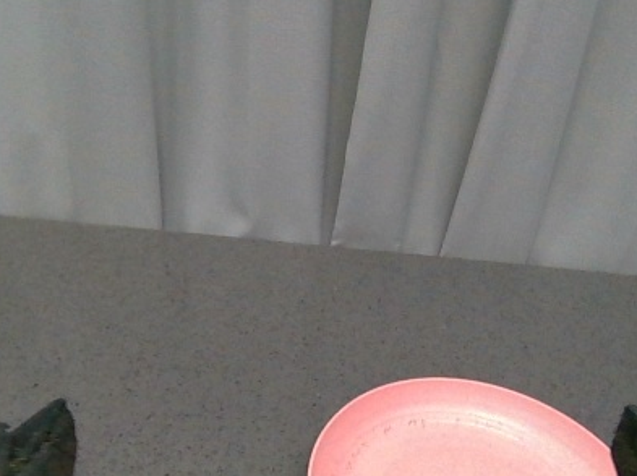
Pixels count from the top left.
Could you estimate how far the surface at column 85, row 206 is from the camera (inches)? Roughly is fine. 30 inches
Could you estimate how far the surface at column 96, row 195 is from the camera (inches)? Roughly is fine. 30 inches
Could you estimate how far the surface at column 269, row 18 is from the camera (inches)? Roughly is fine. 26 inches
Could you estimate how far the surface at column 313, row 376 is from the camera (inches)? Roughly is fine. 22 inches
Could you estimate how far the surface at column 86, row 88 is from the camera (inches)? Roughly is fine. 27 inches
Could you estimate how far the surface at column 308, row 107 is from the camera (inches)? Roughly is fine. 27 inches
